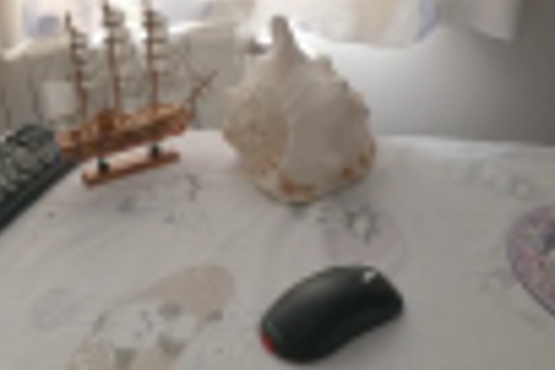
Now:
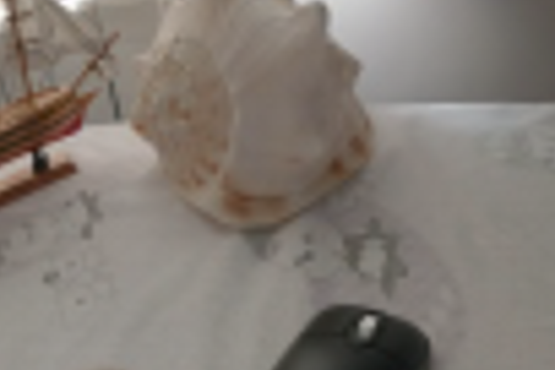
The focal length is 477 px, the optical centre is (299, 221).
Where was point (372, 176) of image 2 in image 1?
[370, 181]
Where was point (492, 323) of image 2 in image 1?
[421, 264]
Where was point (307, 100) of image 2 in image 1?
[332, 133]
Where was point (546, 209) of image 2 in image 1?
[477, 211]
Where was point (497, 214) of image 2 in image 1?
[442, 210]
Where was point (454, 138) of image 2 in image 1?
[429, 163]
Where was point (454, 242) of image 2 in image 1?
[410, 222]
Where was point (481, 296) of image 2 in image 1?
[419, 251]
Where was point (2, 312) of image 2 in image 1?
[139, 235]
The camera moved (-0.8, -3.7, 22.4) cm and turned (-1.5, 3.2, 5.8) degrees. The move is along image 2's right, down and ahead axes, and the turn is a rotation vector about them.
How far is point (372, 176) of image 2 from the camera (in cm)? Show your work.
Same point in image 1: (370, 181)
Lens distortion: small
Corrected for the turn = (370, 181) rotated by (1.5, -3.2, -5.8) degrees = (338, 163)
Shift in x = 338 - 372 = -34 px
Pixels from centre = 338 - 299 = 39 px
Depth = (focal length * move right - pixels from centre * move ahead) / shift = (477 * (-0.8) - 39 * 22.4) / (-34) = (-381.6 - 873.6) / (-34) = -1255.2 / (-34) = 36.9 cm
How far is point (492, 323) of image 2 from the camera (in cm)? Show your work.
Same point in image 1: (421, 264)
Lens distortion: too large to triangulate
Depth: about 24.3 cm
